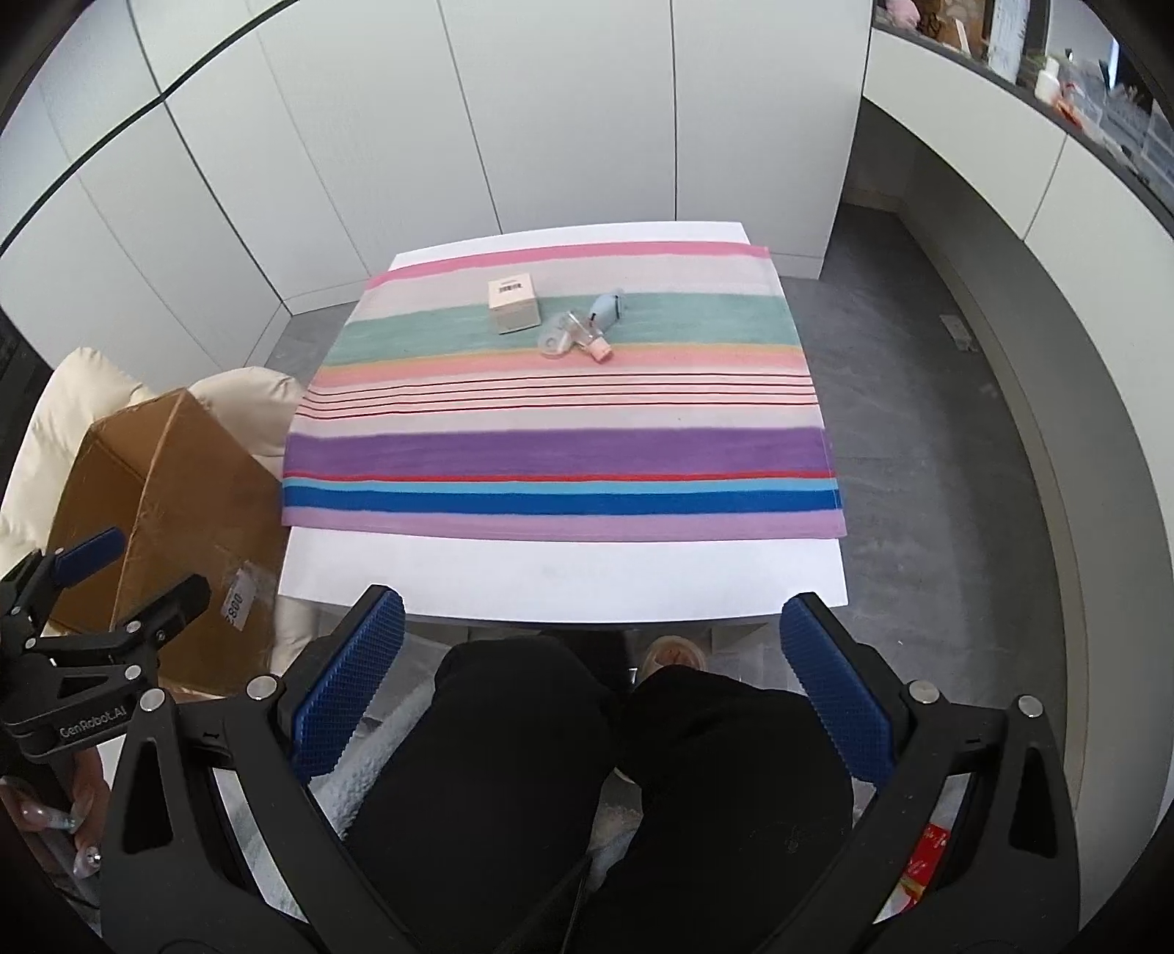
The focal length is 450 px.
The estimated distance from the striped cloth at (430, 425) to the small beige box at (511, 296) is 7 inches.
